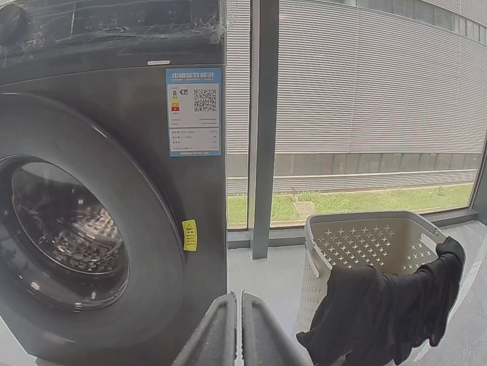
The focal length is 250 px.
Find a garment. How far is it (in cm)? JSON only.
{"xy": [370, 318], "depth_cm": 39.0}
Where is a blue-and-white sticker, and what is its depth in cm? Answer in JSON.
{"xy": [194, 89], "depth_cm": 28.3}
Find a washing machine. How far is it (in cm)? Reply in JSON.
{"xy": [59, 147], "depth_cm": 26.4}
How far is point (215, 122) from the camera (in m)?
0.297
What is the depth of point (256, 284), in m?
0.847
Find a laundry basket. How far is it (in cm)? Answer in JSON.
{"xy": [395, 243], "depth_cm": 66.5}
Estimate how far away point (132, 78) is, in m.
0.271
